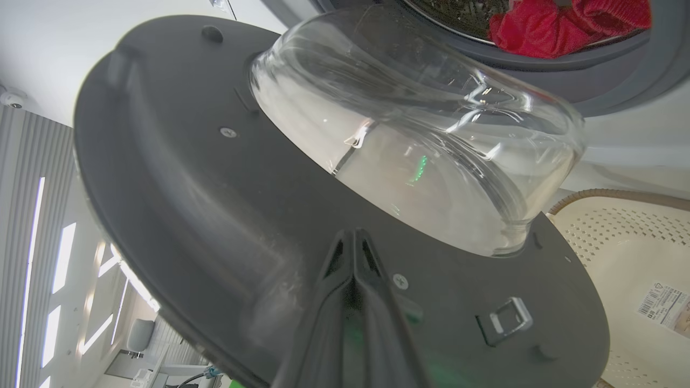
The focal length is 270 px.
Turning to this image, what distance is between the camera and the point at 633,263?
1.279ft

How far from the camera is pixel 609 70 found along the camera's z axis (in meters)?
0.216

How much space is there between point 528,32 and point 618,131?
5.52 inches

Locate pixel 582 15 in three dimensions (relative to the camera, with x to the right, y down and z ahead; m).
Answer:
(0.220, -0.185, 0.224)

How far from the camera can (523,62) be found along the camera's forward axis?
295mm

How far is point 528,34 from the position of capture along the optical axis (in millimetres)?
277

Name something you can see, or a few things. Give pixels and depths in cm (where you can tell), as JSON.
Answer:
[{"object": "bulging glass window", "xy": [431, 140]}, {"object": "drum", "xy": [458, 11]}, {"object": "clothes", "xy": [539, 32], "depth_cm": 26.5}]

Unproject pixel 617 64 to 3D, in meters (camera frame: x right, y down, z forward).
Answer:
(0.238, -0.132, 0.212)

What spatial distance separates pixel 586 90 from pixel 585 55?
0.049m

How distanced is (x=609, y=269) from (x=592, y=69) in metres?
0.357

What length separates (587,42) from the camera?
24.4 centimetres

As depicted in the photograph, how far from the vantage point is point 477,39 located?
12.82 inches

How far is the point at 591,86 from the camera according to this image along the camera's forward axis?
227 millimetres

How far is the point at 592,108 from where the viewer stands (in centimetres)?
23.4
